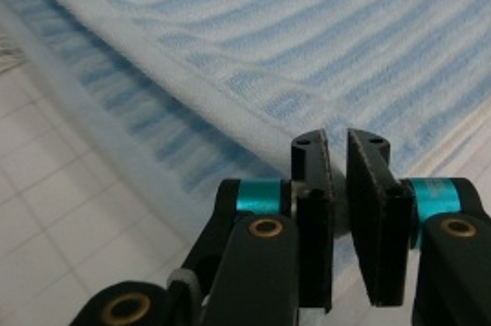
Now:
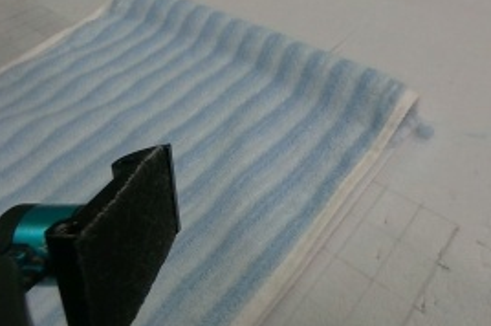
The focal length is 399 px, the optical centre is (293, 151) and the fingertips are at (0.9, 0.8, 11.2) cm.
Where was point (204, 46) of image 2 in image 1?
out of view
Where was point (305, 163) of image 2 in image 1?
out of view
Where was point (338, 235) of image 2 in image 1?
out of view
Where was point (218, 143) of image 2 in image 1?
[402, 3]
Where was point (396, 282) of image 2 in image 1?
out of view
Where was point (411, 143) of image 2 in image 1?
out of view
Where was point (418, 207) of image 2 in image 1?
out of view
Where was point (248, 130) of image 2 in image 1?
out of view
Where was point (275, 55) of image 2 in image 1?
out of view
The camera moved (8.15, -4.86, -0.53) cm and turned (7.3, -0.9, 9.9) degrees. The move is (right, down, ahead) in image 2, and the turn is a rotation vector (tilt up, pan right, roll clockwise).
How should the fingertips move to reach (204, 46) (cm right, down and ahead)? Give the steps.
Match in image 1: out of view, so can't triangulate
Depth by eye ≈ 30.2 cm
Right of the camera = (x - centre x) * depth / focal length = (204 - 293) * 30.2 / 399 = -6.7 cm
Down from the camera = (y - centre y) * depth / focal length = (46 - 151) * 30.2 / 399 = -7.9 cm
From the fingertips = (right, down, depth) - fingertips = (-6.7, -7.9, 30.2) - (0.9, 0.8, 11.2) = (-7.6, -8.7, 19.0) cm
Would closing now pinch that exact spot? no
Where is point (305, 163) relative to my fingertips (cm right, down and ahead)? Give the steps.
Match in image 1: out of view, so can't triangulate
Depth by eye ≈ 21.9 cm
Right of the camera = (x - centre x) * depth / focal length = (305 - 293) * 21.9 / 399 = 0.7 cm
Down from the camera = (y - centre y) * depth / focal length = (163 - 151) * 21.9 / 399 = 0.7 cm
From the fingertips = (right, down, depth) - fingertips = (0.7, 0.7, 21.9) - (0.9, 0.8, 11.2) = (-0.2, -0.1, 10.7) cm
Would closing now pinch that exact spot? no
